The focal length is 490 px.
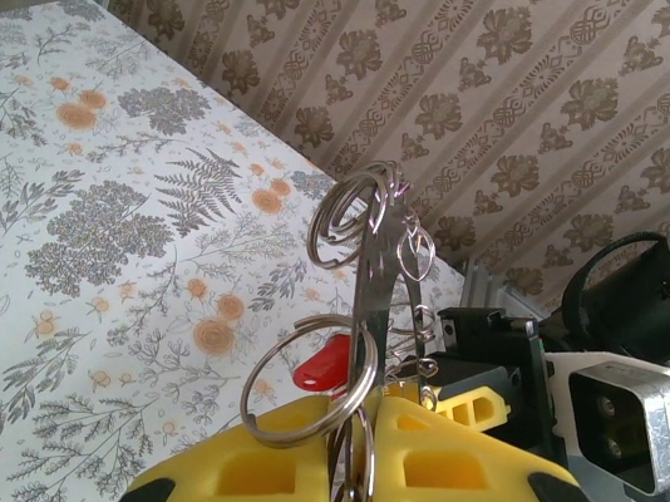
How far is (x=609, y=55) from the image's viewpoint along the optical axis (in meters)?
0.580

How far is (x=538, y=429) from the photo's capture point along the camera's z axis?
0.235 m

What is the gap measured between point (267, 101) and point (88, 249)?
404mm

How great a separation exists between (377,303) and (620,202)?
2.315ft

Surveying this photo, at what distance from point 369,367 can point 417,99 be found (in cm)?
65.8

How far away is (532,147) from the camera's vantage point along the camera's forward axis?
0.672 m

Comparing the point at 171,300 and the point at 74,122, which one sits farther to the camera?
the point at 74,122

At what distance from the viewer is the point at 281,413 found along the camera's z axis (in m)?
0.083

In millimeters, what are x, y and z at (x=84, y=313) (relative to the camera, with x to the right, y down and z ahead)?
(-217, 54, 425)

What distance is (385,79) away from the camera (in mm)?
686

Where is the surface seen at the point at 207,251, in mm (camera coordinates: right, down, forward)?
(-139, 1, 536)

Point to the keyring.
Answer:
(374, 277)

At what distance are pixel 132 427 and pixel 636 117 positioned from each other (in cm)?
66.3

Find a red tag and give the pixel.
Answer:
[324,370]

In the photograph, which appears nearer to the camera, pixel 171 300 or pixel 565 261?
pixel 171 300

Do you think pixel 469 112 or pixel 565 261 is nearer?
pixel 469 112

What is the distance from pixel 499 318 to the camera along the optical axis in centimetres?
25.8

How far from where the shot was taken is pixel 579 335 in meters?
0.284

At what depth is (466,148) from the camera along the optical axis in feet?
2.307
